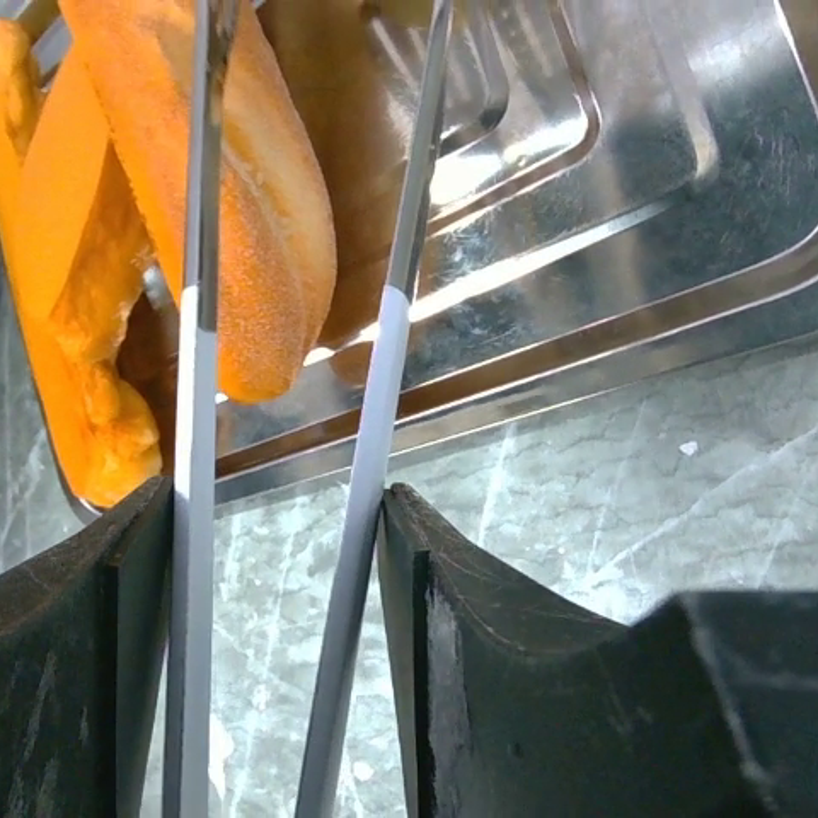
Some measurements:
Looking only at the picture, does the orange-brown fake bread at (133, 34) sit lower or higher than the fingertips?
Higher.

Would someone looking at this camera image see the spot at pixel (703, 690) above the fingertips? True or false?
False.

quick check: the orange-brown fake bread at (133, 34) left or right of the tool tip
left

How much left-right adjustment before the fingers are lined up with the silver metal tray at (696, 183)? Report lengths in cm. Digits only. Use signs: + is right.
+10.4

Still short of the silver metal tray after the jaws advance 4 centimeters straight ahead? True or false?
True.

